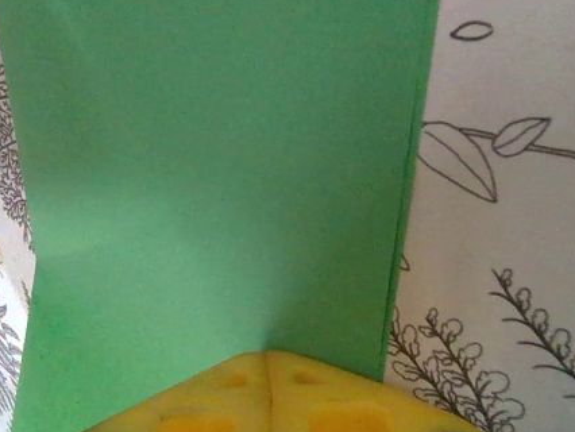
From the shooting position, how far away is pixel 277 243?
0.083m

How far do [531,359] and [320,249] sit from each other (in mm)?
30

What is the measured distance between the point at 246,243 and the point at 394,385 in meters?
0.031

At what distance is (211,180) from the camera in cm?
8.7

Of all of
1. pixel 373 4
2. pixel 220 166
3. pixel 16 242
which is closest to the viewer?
pixel 373 4

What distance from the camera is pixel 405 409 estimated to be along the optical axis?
0.235ft

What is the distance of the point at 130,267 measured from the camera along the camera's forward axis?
0.364ft

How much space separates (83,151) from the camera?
109 millimetres

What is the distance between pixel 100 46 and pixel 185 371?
6.7cm

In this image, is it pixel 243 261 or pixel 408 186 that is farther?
pixel 243 261

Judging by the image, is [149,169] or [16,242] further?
[16,242]

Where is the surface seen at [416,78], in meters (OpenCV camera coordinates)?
(0.015, -0.016, 0.061)

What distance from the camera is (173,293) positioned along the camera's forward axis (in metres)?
0.104

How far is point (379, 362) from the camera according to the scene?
0.079 metres

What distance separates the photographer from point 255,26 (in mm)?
72

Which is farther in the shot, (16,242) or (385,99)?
(16,242)

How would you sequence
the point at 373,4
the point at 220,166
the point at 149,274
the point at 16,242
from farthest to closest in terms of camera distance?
the point at 16,242
the point at 149,274
the point at 220,166
the point at 373,4

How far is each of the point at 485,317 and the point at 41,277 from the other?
0.118 m

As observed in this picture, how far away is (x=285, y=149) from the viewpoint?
0.076 meters

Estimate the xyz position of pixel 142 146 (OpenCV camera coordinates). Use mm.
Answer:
(-27, -13, 96)

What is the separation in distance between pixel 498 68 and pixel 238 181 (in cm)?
4.3

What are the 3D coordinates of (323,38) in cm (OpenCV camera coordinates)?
(0.5, -2.3, 6.6)

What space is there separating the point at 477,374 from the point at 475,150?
0.030 m
